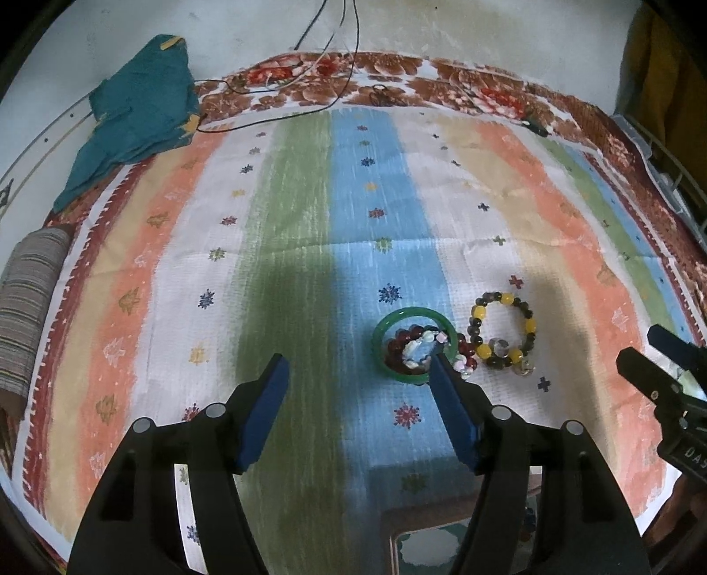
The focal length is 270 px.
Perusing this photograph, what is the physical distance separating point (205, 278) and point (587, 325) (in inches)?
17.42

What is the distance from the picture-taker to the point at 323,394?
0.679 ft

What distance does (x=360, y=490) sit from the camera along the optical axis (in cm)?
16.5

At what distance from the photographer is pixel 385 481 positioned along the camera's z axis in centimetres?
17.1

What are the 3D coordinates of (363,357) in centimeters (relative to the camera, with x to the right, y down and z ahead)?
(0.4, 5.5, 22.6)

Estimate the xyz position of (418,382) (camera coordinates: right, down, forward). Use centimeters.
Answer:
(5.0, 7.5, 21.3)

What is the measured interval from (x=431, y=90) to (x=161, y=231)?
0.695 meters

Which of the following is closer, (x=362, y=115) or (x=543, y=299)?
(x=543, y=299)

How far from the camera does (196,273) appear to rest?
0.864ft

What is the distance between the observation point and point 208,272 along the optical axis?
0.866ft

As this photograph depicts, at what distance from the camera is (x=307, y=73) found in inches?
22.93

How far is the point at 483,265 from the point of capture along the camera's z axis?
0.275m

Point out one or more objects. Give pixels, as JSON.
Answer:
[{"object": "striped roll", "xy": [28, 305]}, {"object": "teal garment", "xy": [136, 115]}, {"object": "green bangle", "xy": [414, 343]}]

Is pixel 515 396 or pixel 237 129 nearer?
pixel 515 396

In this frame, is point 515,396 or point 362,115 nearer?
point 515,396

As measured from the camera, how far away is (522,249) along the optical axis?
0.945 ft

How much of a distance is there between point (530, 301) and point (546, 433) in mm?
228

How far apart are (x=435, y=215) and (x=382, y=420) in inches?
9.46
